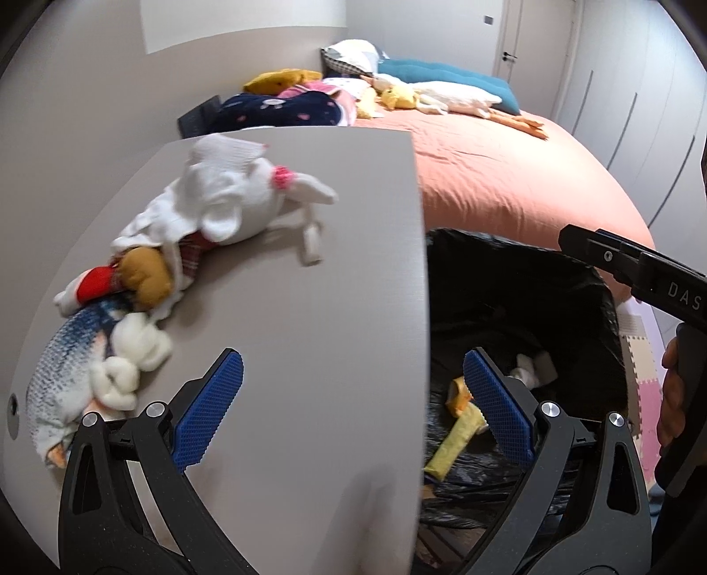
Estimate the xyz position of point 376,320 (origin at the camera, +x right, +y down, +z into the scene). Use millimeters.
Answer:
(15, 27, 193)

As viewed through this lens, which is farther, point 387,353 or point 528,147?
point 528,147

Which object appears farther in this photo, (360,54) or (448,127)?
(360,54)

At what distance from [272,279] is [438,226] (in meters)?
0.750

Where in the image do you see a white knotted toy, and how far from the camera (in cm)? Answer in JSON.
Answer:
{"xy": [128, 367], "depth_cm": 13.1}

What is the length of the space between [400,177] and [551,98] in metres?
3.400

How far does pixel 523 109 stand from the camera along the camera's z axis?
2196 millimetres

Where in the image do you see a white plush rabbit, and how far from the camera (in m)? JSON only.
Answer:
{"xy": [239, 199], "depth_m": 0.178}

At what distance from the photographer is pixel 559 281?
36.0 cm

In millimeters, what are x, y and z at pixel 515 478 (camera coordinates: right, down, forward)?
(270, 328, 308)

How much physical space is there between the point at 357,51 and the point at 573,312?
188.7cm

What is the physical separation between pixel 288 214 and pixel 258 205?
0.064 meters

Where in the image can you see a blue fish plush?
[66,372]

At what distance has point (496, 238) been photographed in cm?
35.9

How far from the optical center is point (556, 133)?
1.316 m

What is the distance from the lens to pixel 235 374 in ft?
0.329

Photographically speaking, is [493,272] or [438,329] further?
[438,329]

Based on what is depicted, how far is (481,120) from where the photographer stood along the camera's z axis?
1231 millimetres

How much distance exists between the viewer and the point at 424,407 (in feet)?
0.512

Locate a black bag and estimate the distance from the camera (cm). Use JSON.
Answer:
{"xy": [530, 283], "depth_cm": 38.3}

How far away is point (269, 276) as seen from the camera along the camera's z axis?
0.215m
